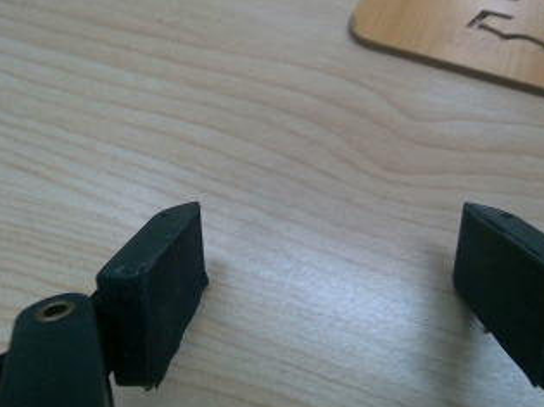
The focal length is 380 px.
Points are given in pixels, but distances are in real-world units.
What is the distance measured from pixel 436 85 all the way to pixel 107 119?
12.4cm

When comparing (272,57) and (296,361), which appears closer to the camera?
(296,361)

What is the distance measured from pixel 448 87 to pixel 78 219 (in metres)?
0.138

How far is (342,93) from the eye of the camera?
14.0 cm

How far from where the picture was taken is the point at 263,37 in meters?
0.160

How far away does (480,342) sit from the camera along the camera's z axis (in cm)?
9.4

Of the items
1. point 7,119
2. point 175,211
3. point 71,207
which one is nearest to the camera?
point 175,211

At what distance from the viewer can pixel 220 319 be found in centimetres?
10.2

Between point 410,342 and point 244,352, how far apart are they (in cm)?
4.3

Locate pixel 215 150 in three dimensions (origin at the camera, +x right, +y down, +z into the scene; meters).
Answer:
(-0.019, -0.018, 0.131)

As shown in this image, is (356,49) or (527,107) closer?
(527,107)

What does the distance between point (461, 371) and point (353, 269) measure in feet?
0.122

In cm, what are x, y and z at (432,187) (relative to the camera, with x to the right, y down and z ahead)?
(5.2, -0.5, 11.8)

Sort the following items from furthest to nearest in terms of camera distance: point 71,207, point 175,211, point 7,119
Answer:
1. point 7,119
2. point 71,207
3. point 175,211

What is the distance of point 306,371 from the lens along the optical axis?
9.4 cm

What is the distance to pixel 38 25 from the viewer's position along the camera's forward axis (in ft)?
0.570

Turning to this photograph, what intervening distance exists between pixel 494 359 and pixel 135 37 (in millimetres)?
177

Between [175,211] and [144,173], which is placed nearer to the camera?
[175,211]

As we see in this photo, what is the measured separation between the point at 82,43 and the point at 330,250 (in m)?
0.140

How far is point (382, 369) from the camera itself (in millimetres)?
93

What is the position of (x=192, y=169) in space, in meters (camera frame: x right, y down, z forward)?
(-0.026, -0.011, 0.128)

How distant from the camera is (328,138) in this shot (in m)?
0.130

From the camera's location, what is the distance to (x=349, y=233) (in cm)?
11.2
